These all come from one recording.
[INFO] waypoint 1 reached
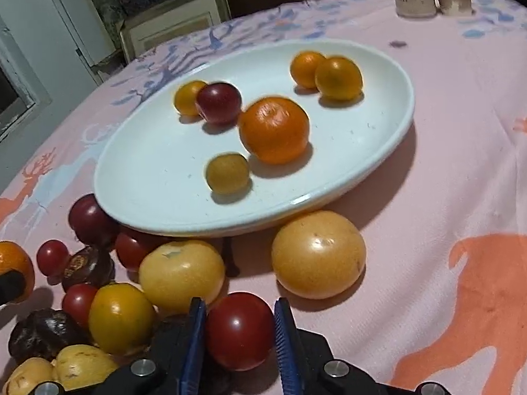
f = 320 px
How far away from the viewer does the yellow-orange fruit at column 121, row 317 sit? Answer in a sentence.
The depth at the yellow-orange fruit at column 121, row 317 is 14.1 centimeters.
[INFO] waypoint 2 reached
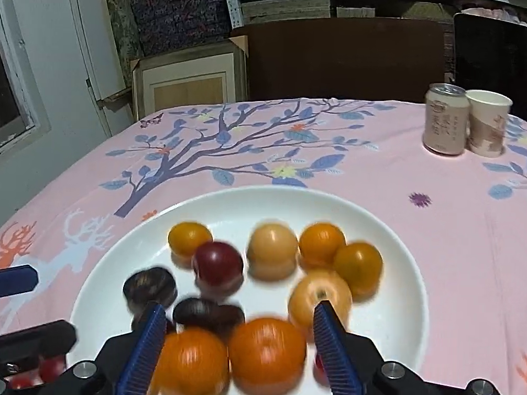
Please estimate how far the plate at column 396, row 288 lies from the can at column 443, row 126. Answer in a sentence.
The distance of the plate at column 396, row 288 from the can at column 443, row 126 is about 27.8 centimeters.
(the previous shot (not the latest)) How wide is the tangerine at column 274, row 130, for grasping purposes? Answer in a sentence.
The tangerine at column 274, row 130 measures 4.4 centimeters across.
